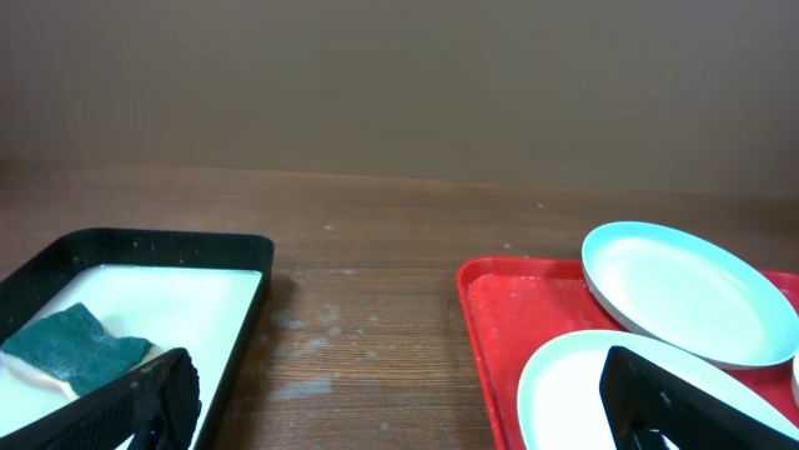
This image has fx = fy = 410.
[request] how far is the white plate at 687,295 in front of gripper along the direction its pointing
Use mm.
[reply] 263
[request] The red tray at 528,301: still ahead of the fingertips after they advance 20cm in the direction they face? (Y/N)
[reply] Y
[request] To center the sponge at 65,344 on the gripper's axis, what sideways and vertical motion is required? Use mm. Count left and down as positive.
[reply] [237, 127]
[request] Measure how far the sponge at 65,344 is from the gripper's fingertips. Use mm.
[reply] 306
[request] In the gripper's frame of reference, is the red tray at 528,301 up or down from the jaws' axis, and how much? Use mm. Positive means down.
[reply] 161
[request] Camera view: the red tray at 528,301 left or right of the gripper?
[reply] right
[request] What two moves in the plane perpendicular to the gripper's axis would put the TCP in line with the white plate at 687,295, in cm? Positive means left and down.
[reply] [-29, 17]
